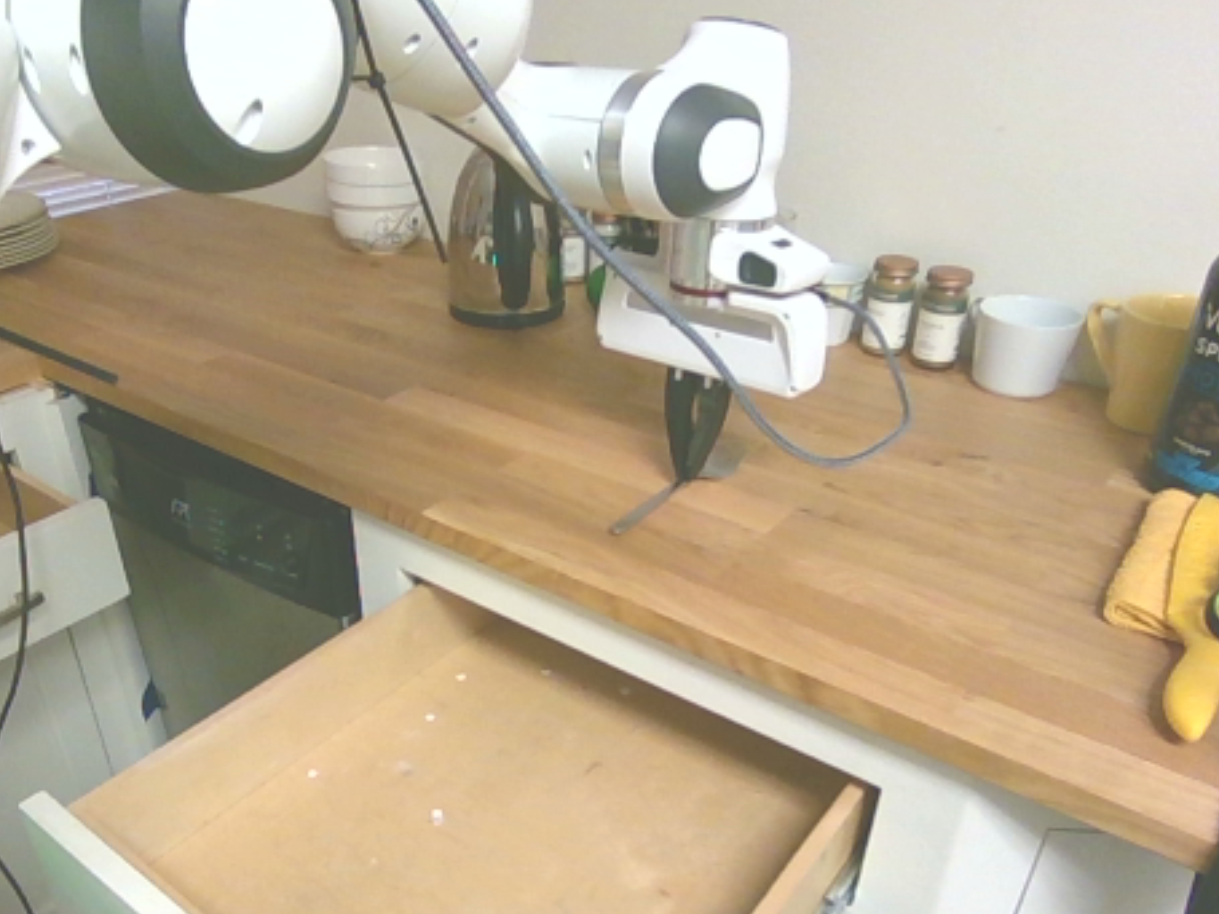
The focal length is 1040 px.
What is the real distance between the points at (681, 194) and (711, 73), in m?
0.08
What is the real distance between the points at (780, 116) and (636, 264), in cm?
15.9
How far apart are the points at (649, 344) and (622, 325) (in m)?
0.03
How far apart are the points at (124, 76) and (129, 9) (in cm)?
2.1
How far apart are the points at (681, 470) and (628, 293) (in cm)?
15.5
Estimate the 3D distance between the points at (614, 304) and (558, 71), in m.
0.20
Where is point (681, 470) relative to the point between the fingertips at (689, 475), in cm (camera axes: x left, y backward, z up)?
0.8, 0.8, 0.4
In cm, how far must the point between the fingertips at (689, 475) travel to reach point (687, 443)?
3.1
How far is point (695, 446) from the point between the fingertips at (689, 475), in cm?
3.5
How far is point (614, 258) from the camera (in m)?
0.87
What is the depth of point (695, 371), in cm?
85.0
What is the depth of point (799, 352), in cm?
76.1
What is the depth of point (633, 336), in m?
0.87
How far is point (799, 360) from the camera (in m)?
0.76
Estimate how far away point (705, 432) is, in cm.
85.6
